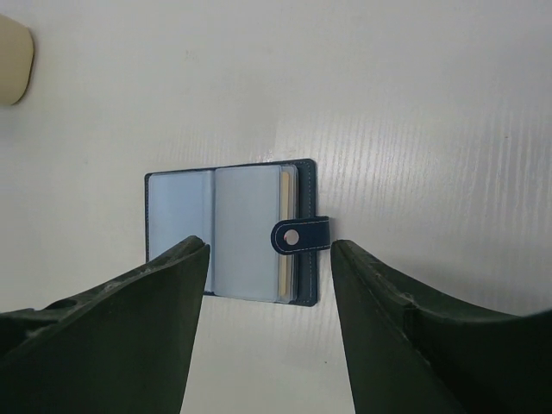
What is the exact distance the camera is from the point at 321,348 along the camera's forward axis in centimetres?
23.2

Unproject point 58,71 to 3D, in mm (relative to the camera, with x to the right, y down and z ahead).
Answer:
(-242, -150, 376)

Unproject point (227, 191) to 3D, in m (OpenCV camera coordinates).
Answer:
(-0.035, -0.009, 0.254)

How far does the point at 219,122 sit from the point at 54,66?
9.60 inches

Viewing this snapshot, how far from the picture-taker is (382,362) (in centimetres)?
8.3

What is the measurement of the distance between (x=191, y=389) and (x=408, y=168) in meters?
0.241

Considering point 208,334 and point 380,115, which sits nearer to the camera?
point 380,115

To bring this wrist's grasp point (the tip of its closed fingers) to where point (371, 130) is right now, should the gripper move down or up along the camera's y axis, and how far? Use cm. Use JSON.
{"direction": "up", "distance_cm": 6.7}

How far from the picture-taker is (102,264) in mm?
330

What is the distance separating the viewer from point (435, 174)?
20.6cm

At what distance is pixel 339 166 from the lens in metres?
0.232

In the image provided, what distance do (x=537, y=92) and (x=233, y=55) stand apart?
20.8cm

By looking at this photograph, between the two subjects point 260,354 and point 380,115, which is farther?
point 260,354

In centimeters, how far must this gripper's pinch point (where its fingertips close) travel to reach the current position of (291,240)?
6.0

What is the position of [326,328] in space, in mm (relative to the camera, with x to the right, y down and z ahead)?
(36, 85, 231)

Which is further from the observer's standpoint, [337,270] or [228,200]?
[228,200]

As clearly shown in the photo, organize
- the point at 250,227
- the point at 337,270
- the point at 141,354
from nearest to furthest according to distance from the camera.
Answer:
the point at 141,354 → the point at 337,270 → the point at 250,227

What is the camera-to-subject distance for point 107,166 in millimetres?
333

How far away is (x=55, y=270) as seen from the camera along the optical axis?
1.188ft

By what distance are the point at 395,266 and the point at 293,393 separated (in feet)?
0.383

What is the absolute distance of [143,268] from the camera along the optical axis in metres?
0.103

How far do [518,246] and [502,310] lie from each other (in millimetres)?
37

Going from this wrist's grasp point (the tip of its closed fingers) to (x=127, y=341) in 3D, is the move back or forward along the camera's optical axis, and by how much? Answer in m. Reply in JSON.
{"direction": "back", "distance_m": 0.079}

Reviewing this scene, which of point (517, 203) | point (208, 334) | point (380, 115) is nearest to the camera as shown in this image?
point (517, 203)

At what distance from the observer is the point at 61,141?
367mm

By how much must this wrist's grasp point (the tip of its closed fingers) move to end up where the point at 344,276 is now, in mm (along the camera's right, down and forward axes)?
(29, 8, -23)

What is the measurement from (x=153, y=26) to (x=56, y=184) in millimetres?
198
